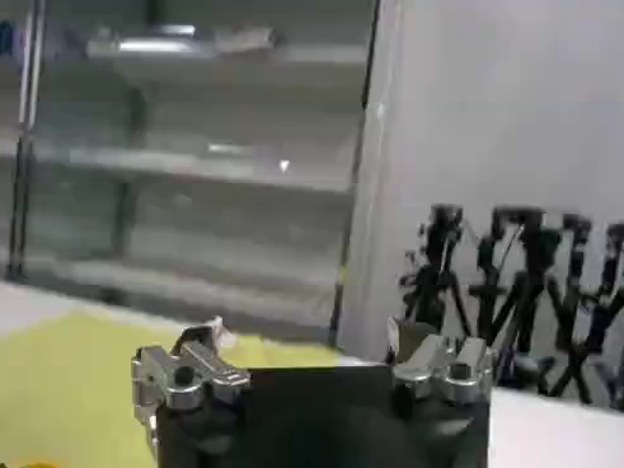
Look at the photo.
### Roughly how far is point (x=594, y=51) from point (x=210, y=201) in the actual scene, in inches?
Close to 42.6 in.

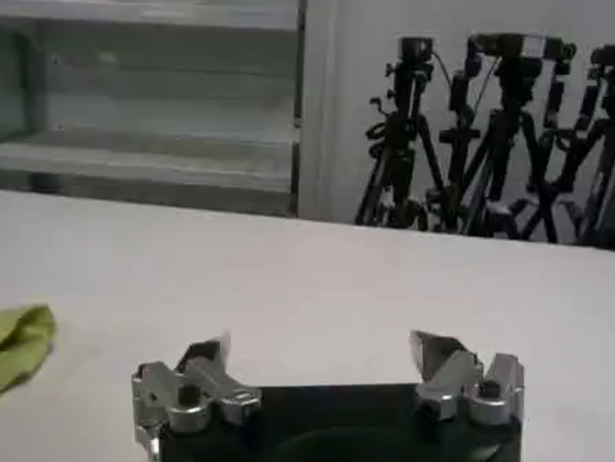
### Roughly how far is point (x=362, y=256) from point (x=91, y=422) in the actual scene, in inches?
Close to 13.5 in.

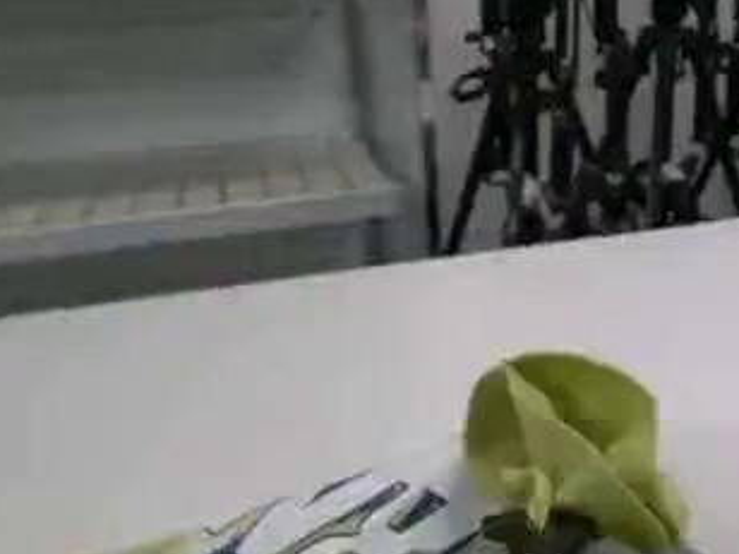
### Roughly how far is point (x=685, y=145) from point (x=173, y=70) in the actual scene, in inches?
Close to 36.9 in.

